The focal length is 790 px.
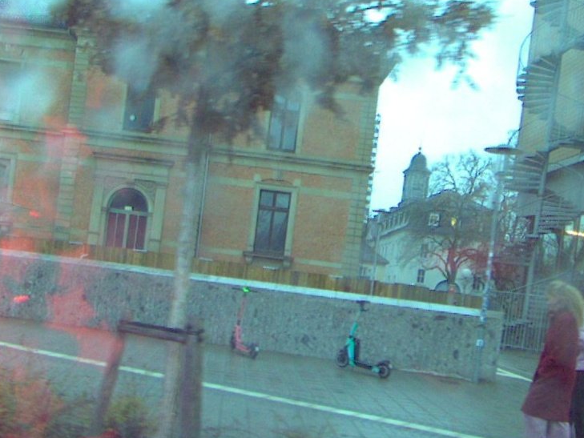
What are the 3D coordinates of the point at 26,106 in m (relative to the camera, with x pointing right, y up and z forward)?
(-11.56, 4.77, 33.80)

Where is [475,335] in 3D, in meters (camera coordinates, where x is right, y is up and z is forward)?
(3.43, -2.16, 15.50)

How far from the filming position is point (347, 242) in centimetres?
3432

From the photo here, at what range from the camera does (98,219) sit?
1292 inches

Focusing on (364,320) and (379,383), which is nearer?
(379,383)

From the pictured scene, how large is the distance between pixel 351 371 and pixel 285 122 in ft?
28.2

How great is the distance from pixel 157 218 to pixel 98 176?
3.02m

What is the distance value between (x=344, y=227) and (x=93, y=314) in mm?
19461

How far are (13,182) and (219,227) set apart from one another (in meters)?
9.23

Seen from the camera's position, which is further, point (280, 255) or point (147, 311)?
point (280, 255)

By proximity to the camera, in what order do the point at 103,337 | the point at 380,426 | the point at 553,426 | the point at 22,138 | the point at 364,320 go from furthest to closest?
1. the point at 22,138
2. the point at 364,320
3. the point at 103,337
4. the point at 380,426
5. the point at 553,426

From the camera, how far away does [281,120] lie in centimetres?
621

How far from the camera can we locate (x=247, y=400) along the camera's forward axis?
946 cm

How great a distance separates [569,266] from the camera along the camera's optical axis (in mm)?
32124

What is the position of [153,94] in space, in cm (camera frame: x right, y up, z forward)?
(-101, 86, 575)

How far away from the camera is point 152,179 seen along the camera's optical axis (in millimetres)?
33087

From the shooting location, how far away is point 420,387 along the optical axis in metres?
13.1

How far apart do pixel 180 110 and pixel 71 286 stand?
11.2 meters

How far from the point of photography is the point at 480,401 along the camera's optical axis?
12.3 metres

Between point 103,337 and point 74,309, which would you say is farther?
point 74,309

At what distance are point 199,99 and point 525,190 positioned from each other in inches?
1149

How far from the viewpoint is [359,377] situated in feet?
44.3

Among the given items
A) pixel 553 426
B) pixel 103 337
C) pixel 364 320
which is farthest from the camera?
pixel 364 320
